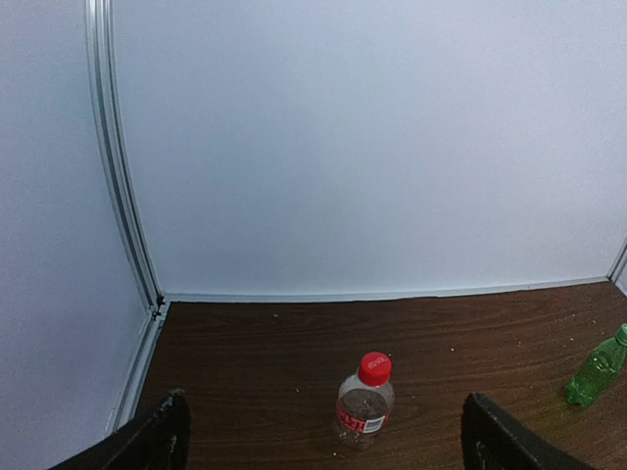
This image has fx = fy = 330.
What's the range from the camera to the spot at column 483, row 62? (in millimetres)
419 millimetres
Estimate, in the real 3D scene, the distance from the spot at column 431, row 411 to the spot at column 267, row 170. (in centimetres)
43 centimetres
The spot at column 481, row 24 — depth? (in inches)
15 inches
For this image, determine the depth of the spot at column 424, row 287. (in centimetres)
64 centimetres
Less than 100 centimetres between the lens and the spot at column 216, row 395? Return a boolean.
True
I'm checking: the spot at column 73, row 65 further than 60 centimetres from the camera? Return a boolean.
False
